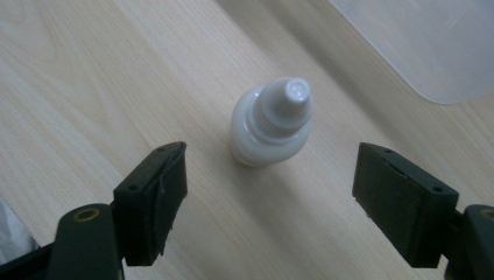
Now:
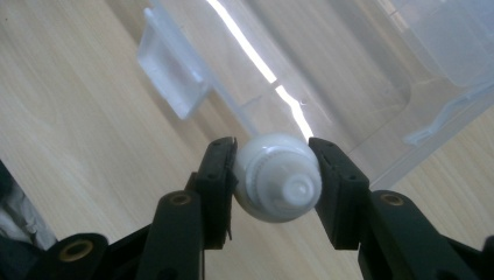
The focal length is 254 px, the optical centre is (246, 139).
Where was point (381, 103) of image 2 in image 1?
out of view
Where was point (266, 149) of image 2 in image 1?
moved
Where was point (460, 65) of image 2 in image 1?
out of view
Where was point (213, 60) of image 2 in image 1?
out of view
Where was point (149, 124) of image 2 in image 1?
[194, 20]
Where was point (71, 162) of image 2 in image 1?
[59, 94]
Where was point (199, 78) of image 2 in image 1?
out of view
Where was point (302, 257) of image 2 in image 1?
hidden
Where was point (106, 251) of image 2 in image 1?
on the gripper
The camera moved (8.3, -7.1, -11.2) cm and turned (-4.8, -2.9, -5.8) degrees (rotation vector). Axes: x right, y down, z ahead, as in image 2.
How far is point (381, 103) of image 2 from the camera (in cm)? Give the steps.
In image 1: out of view, so can't triangulate
Depth ≈ 27.0 cm
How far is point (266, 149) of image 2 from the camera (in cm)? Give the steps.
In image 1: it moved, so can't triangulate
Depth ≈ 8.4 cm
